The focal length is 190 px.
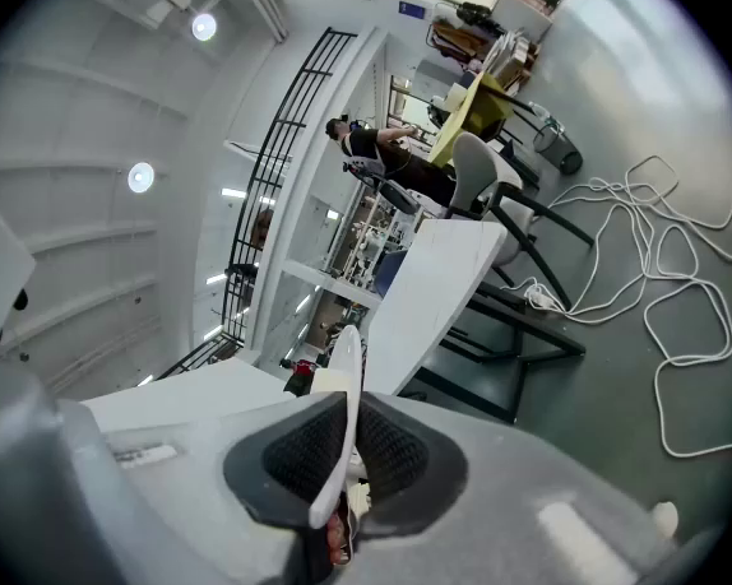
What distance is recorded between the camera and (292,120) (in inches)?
106.66

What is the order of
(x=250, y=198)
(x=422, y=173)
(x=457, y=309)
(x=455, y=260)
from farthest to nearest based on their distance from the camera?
(x=250, y=198)
(x=422, y=173)
(x=455, y=260)
(x=457, y=309)

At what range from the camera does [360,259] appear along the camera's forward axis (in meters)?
3.591

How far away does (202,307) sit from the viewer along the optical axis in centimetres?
391.6

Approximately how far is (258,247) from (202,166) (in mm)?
2001

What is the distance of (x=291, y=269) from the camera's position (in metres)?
3.363

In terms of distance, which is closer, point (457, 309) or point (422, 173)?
point (457, 309)

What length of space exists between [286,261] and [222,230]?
224.2 centimetres

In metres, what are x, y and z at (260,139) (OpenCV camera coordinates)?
(-1.997, -3.014, 2.882)

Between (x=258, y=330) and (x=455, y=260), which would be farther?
(x=258, y=330)

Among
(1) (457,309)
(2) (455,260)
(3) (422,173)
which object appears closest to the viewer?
(1) (457,309)

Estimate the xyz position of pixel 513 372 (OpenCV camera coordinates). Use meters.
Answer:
(0.727, 0.388, 0.789)

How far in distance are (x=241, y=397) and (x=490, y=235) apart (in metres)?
2.173

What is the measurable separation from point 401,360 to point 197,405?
71.75 inches

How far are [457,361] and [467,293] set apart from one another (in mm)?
1123

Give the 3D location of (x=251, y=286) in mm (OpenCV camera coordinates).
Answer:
(-2429, -143, 3724)

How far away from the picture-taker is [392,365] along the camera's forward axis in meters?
0.551

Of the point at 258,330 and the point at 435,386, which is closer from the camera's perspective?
the point at 435,386

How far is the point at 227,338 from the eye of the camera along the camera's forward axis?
13.167 ft

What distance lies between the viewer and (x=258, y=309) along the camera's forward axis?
141.51 inches

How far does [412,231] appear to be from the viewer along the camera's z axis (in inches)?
137.13

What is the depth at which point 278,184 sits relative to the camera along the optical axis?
3104 millimetres

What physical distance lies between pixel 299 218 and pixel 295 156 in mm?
1092
